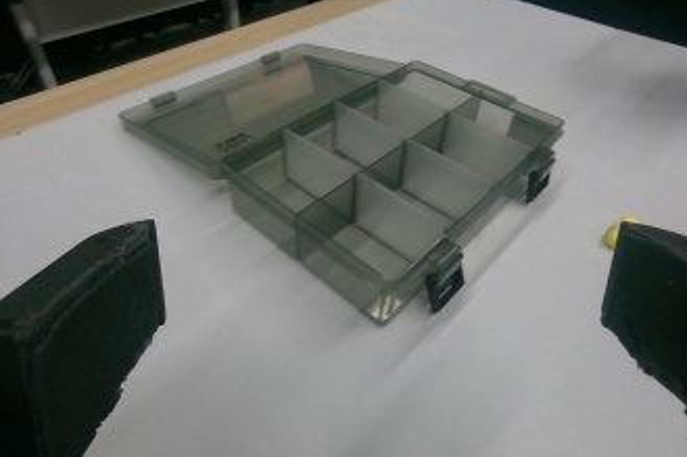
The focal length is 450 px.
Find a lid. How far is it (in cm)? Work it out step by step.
Location: (207, 117)
Opposite edges: (164, 145), (391, 60)
Apparent size = sqrt((391 - 164)^2 + (145 - 60)^2) = 242 px
Physical size: about 20.2 cm
Distance = focal length * physical size / apparent size = 450 * 20.2 / 242 = 37.6 cm
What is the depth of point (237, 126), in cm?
35.5
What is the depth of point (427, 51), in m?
0.483
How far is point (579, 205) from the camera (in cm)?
30.8
